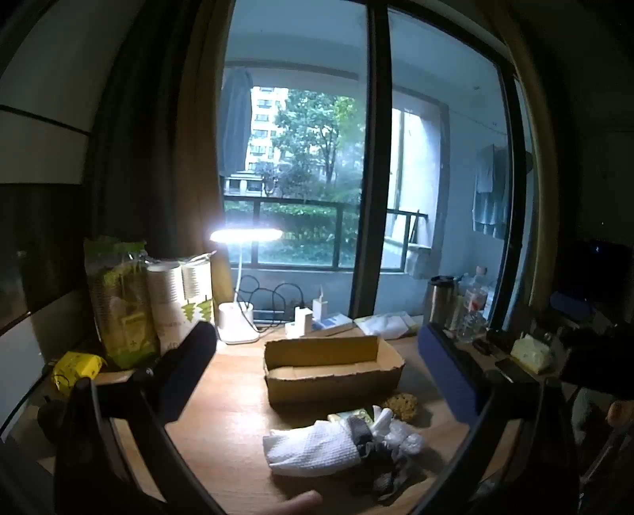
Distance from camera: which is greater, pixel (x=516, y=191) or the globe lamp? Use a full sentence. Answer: No globe lamp in view, so I can't say.
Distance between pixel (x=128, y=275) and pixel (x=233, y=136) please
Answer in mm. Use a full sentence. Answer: Going straight from pixel (x=128, y=275) to pixel (x=233, y=136) covers 495 mm.
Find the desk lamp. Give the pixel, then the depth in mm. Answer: (x=246, y=234), 470 mm
